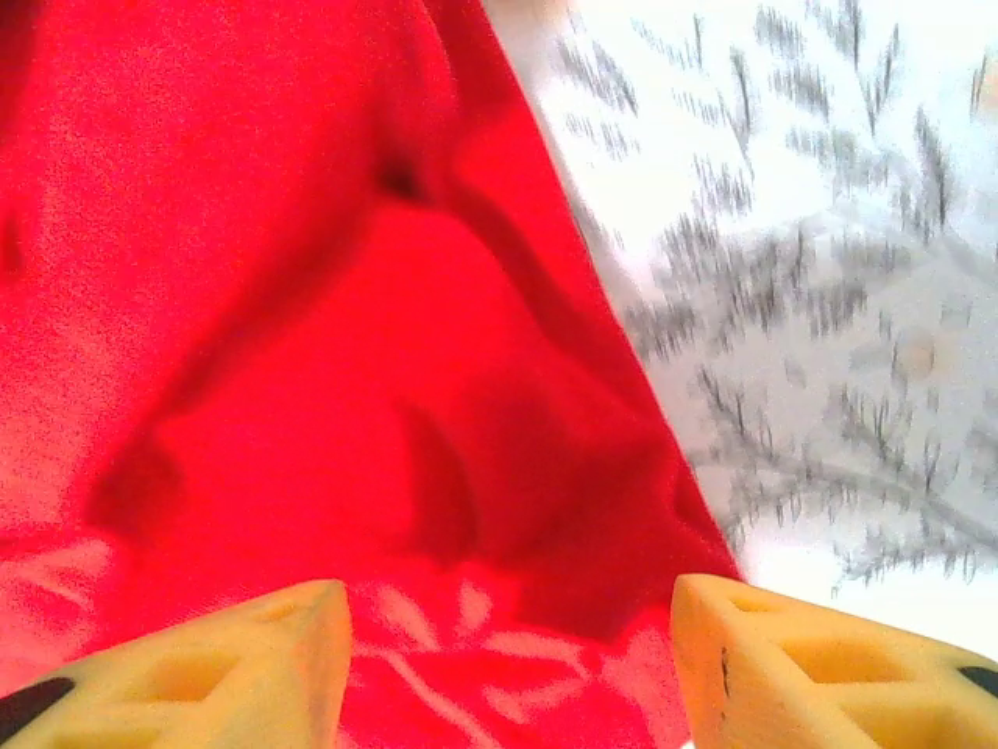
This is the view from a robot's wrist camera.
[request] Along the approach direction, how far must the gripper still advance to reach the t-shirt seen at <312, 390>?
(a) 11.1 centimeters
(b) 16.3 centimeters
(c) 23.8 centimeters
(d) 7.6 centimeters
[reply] (d) 7.6 centimeters
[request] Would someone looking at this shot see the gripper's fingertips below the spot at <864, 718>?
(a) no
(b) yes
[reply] (a) no
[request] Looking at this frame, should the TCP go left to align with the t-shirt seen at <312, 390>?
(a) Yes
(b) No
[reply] (a) Yes
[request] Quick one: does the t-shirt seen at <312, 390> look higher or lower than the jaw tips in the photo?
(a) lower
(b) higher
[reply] (b) higher
